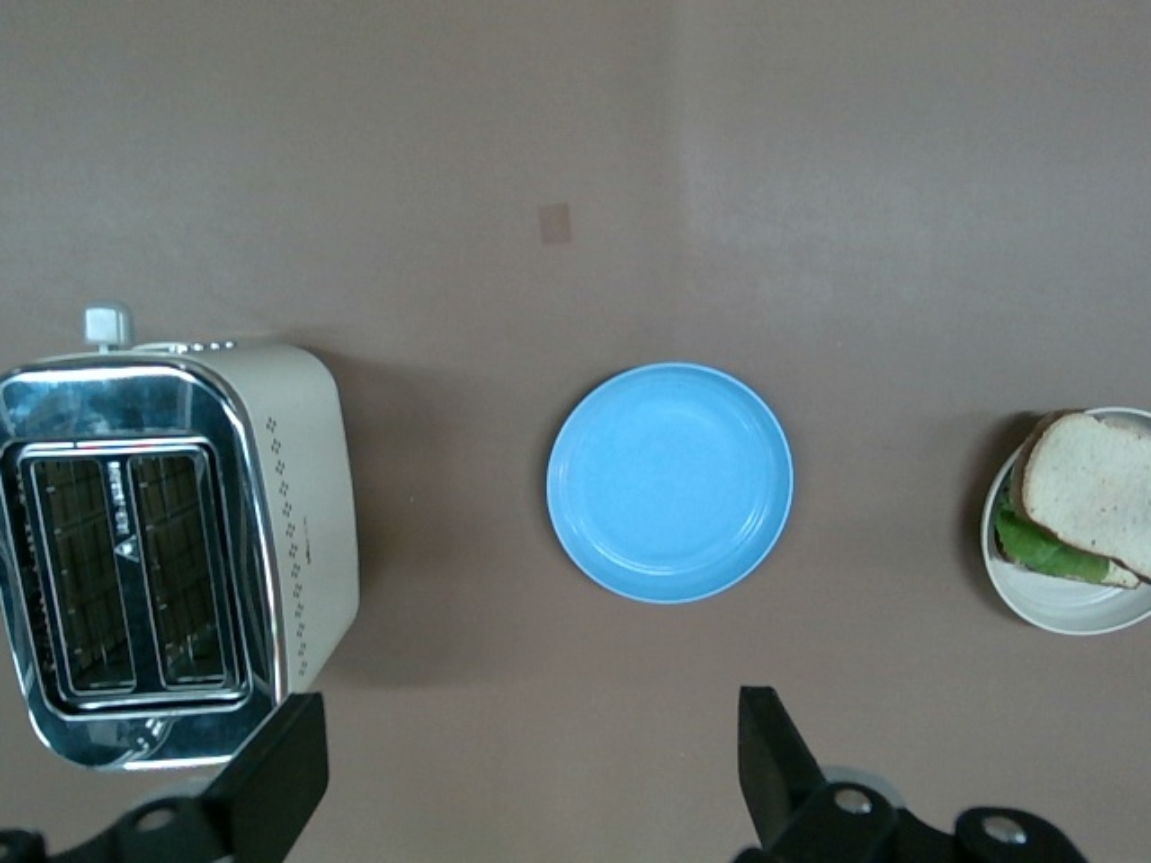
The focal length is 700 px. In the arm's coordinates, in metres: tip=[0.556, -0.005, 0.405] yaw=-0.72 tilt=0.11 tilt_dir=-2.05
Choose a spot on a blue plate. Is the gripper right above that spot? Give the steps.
Blue plate: at (669, 471)
Where the gripper would land: (556, 419)
Offset right in the picture ≈ 0.093 m
Offset up in the picture ≈ -0.044 m
Picture right, in the arm's axes = (cos(yaw), sin(yaw)) = (cos(-0.72), sin(-0.72)) = (0.752, -0.659)
Picture up, in the arm's axes = (-sin(yaw), cos(yaw)) = (0.659, 0.752)
Move = offset right × picture right + offset up × picture up = 0.093 × (0.752, -0.659) + (-0.044) × (0.659, 0.752) = (0.041, -0.094) m
Goal = tip + move = (0.556, -0.005) + (0.041, -0.094) = (0.597, -0.099) m
Distance to move = √(0.041² + (-0.094)²) = 0.103 m
Lined up (within 0.02 m)? 0.103 ≥ 0.02, so no
